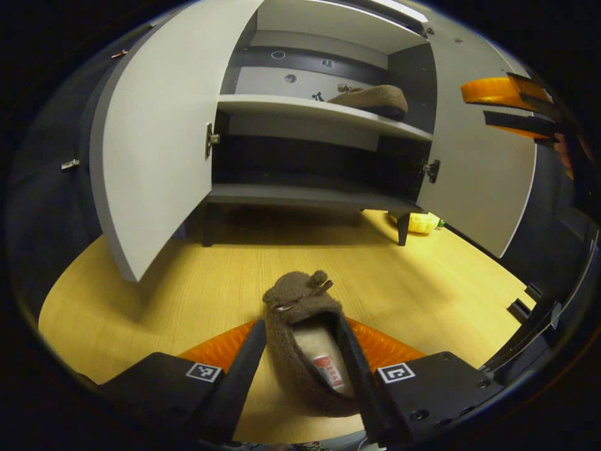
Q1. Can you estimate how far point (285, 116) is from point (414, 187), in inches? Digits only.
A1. 15.4

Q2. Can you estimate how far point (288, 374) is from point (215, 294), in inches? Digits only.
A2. 6.5

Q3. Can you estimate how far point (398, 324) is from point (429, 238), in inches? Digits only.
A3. 16.1

